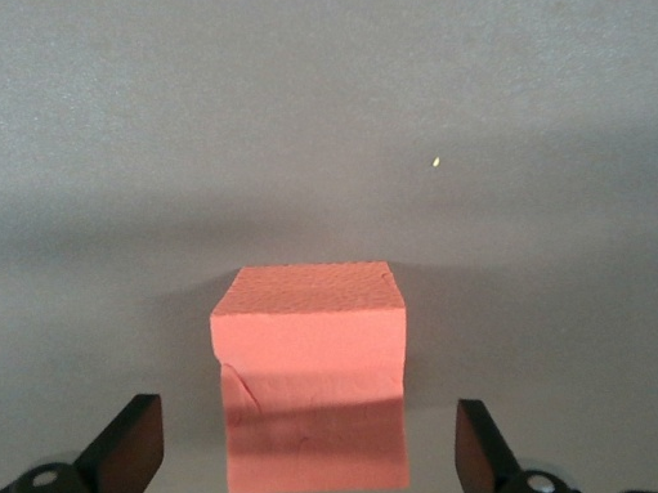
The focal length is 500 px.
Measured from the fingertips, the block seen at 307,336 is 3.9 cm away.
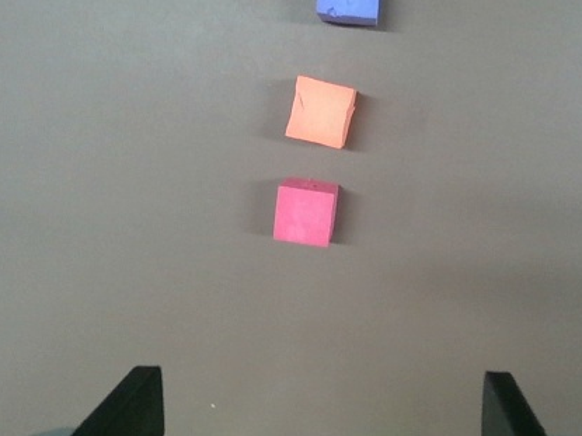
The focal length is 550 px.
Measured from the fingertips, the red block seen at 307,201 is 41.5 cm away.
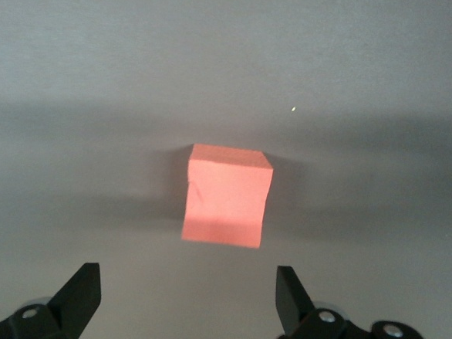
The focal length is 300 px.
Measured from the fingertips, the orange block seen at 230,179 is 7.3 cm away.
